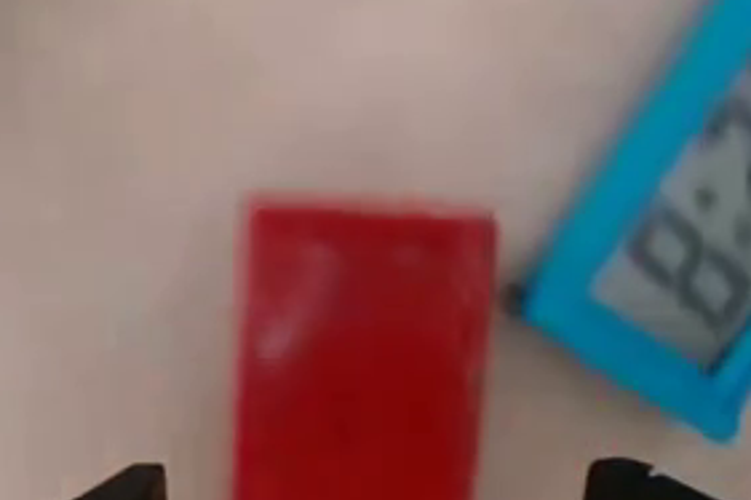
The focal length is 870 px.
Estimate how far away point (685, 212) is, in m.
0.124
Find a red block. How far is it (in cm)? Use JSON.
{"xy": [359, 423], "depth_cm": 12.0}
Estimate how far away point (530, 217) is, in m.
0.130
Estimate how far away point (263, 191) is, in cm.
13.0
